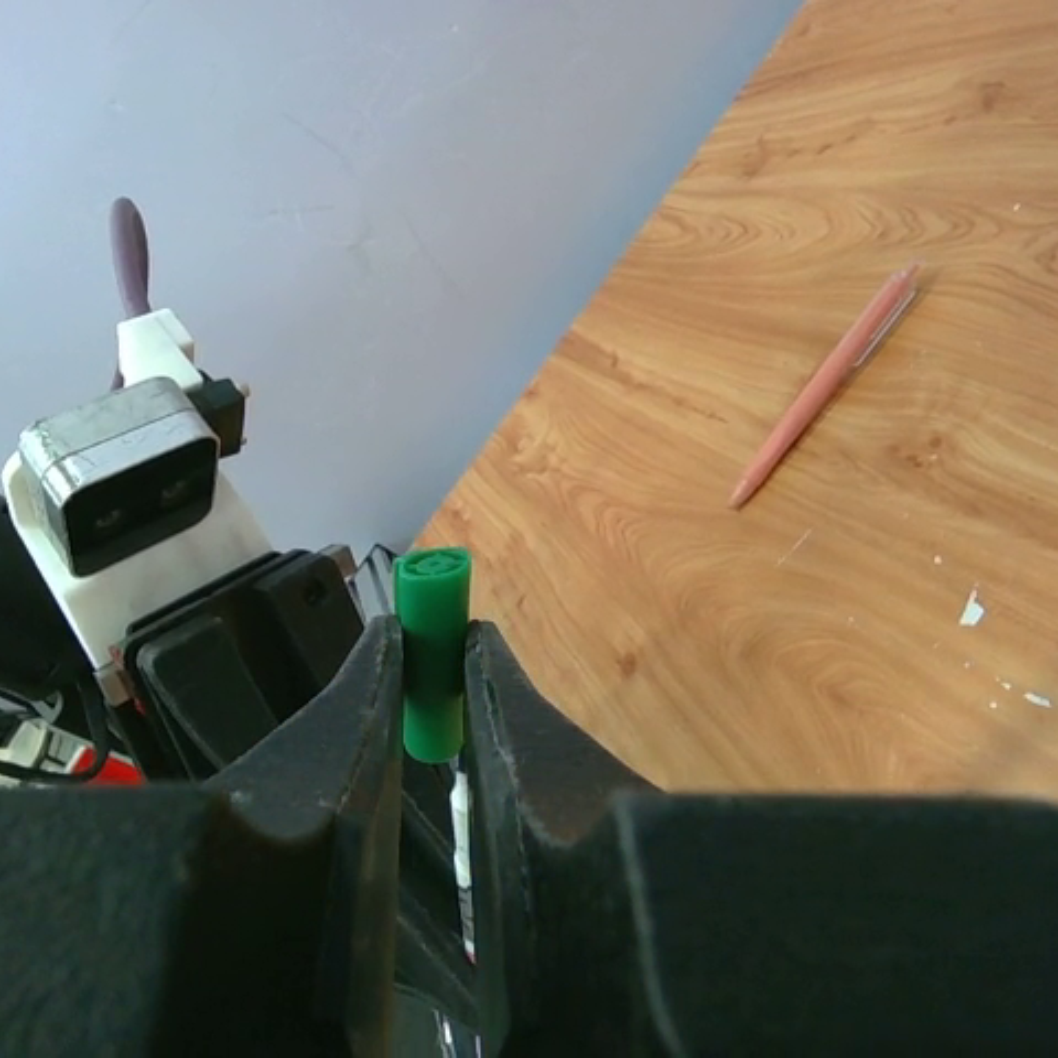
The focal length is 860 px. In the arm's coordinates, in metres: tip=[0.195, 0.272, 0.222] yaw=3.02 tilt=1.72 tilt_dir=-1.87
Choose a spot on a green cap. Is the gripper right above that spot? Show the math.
Green cap: at (433, 578)
Where the gripper would land: (1024, 1012)
Offset right in the image ≈ 0.016 m, after correcting for the viewing angle (in raw pixels, the point is left of the landing spot)
Offset up in the image ≈ -0.005 m, after correcting for the viewing angle (in raw pixels, the point is above the landing spot)
Image right, in the arm's axes = (cos(yaw), sin(yaw)) = (cos(3.02), sin(3.02)) = (-0.993, 0.121)
Image up, in the arm's axes = (-sin(yaw), cos(yaw)) = (-0.121, -0.993)
Move = offset right × image right + offset up × image up = 0.016 × (-0.993, 0.121) + (-0.005) × (-0.121, -0.993) = (-0.015, 0.007) m
Goal = tip + move = (0.195, 0.272) + (-0.015, 0.007) = (0.180, 0.279) m
Distance to move = √((-0.015)² + 0.007²) = 0.017 m
Lined up (within 0.02 m)? 0.017 < 0.02, so yes
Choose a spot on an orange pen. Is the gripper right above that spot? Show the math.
Orange pen: at (893, 298)
Where the gripper would land: (1024, 1012)
Offset right in the image ≈ 0.106 m, after correcting for the viewing angle (in raw pixels, the point is left of the landing spot)
Offset up in the image ≈ 0.284 m
Image right, in the arm's axes = (cos(yaw), sin(yaw)) = (cos(3.02), sin(3.02)) = (-0.993, 0.121)
Image up, in the arm's axes = (-sin(yaw), cos(yaw)) = (-0.121, -0.993)
Move = offset right × image right + offset up × image up = 0.106 × (-0.993, 0.121) + 0.284 × (-0.121, -0.993) = (-0.140, -0.269) m
Goal = tip + move = (0.195, 0.272) + (-0.140, -0.269) = (0.055, 0.003) m
Distance to move = √((-0.140)² + (-0.269)²) = 0.303 m
Lined up (within 0.02 m)? 0.303 ≥ 0.02, so no
